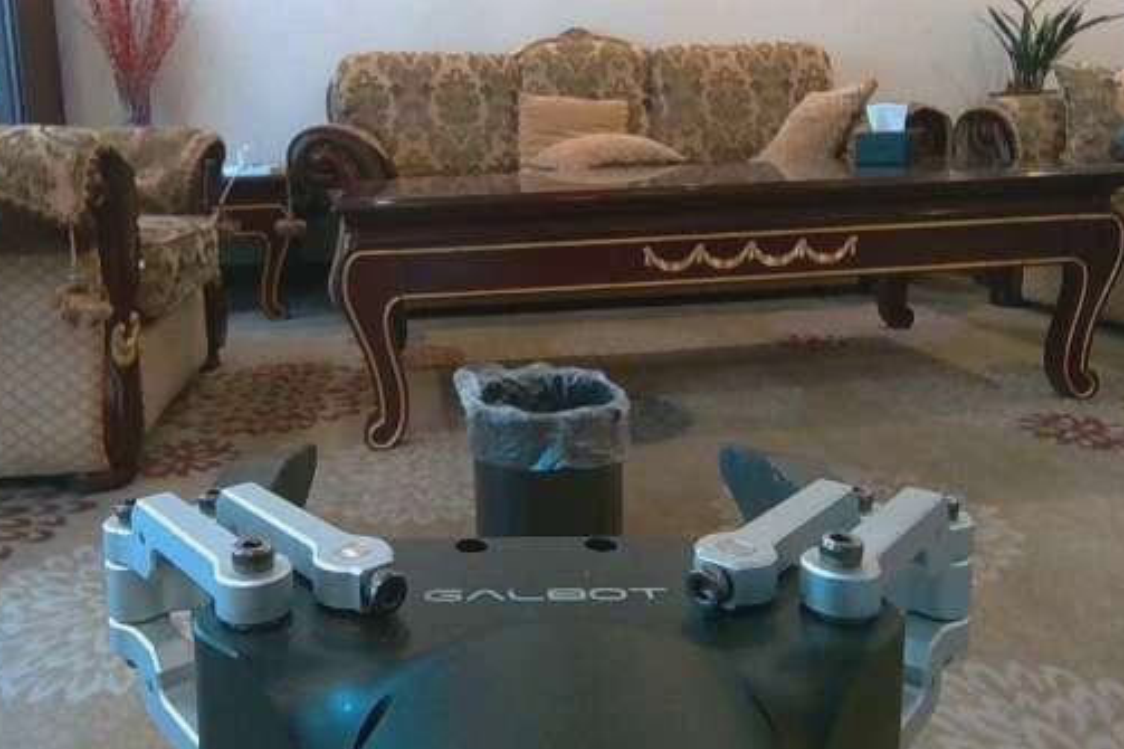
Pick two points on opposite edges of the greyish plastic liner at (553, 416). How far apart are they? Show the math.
True size ≈ 22.6 cm
Opposite edges: (465, 416), (629, 416)
Size in the image = 629 − 465 = 164 px
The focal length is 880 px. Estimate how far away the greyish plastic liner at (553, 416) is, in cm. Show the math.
Distance = focal length × true size / size in the image = 880 × 22.6 / 164 = 121.3 cm
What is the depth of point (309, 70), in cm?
379.3
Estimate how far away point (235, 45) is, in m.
3.754
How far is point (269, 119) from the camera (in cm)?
380.3
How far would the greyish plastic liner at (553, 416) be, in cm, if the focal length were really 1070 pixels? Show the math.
Distance = focal length × true size / size in the image = 1070 × 22.6 / 164 = 147.5 cm
